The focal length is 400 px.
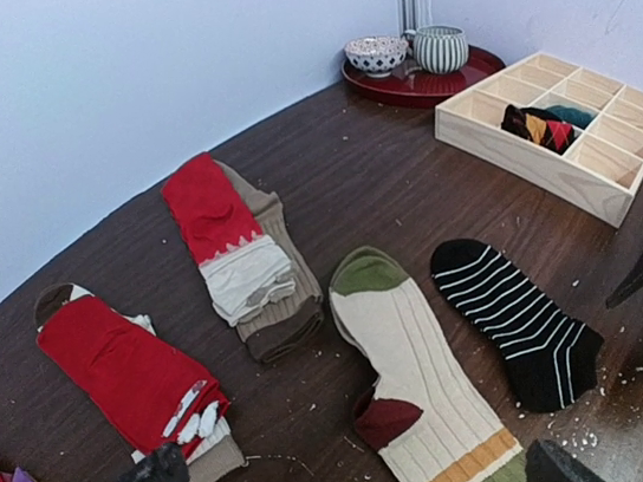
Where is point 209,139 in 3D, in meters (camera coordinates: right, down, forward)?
(-0.178, -0.161, 0.604)

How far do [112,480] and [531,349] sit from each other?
0.36 m

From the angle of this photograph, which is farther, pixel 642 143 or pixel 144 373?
pixel 642 143

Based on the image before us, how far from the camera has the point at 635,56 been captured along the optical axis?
467mm

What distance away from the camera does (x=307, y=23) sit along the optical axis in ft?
2.04

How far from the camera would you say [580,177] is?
1.202 ft

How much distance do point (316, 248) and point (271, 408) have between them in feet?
0.56

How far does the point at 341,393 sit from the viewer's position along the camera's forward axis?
0.29m

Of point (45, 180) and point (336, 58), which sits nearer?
point (45, 180)

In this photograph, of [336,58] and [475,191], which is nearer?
[475,191]

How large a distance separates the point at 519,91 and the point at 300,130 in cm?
34.1

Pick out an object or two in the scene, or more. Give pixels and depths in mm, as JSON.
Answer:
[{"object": "pale wooden compartment tray", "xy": [532, 160], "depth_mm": 409}]

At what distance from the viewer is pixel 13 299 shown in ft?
1.45

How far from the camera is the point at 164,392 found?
0.963 feet

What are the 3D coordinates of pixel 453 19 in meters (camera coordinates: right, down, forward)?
(0.266, -0.471, 0.717)

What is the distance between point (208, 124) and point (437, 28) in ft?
1.48

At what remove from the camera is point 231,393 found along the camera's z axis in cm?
30.6

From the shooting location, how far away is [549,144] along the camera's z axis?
41.2 centimetres
